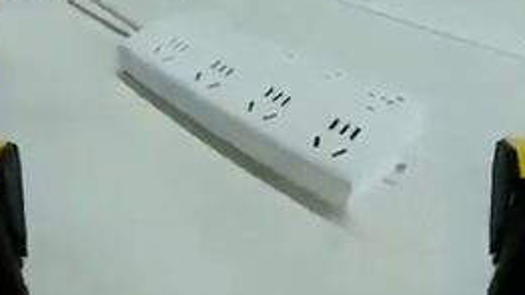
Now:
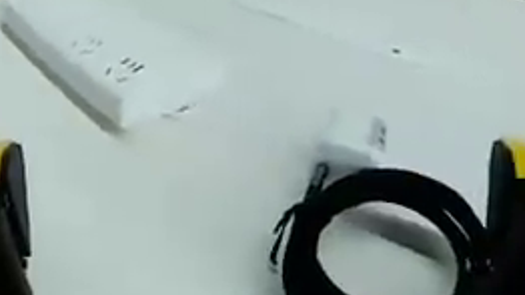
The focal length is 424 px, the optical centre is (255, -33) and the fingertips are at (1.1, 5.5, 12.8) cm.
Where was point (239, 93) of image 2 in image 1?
[436, 132]
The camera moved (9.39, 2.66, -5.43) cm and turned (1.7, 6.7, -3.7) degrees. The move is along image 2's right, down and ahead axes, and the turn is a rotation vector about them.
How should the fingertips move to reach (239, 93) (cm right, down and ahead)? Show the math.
Same point in image 1: (436, 132)
Lens distortion: too large to triangulate
Depth by eye: about 31.2 cm
Right of the camera: about -1.2 cm
Down from the camera: about 9.5 cm
From the fingertips = (right, down, depth) - fingertips = (-1.2, 9.5, 31.2) - (1.1, 5.5, 12.8) = (-2.3, 4.0, 18.4) cm
If I closed now, would that point be between the fingertips? no
